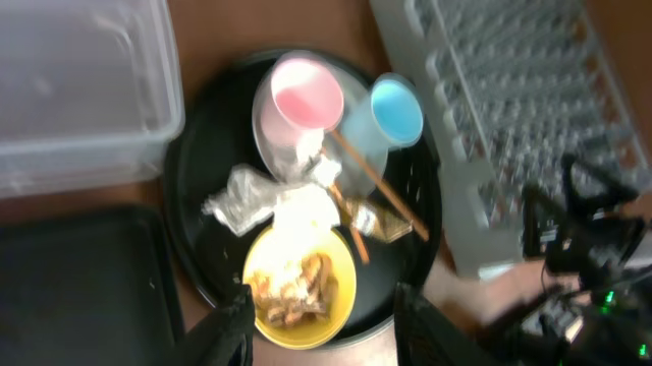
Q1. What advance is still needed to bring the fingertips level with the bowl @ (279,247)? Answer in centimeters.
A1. 21.9 cm.

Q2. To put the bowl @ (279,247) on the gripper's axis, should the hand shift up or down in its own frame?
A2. Down.

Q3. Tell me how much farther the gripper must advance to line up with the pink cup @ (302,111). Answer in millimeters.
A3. 280 mm.

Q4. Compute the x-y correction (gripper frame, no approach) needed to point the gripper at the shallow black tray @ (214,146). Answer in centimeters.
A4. 12.2 cm left / 5.0 cm down.

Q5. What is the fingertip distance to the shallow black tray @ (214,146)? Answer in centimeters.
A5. 30.1 cm.

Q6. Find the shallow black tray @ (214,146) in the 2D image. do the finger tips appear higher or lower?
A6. Lower.

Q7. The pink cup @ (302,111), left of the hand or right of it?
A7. Left.

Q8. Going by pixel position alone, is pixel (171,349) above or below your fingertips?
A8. Below.

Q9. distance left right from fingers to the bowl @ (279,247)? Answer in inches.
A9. 2.0 in left.

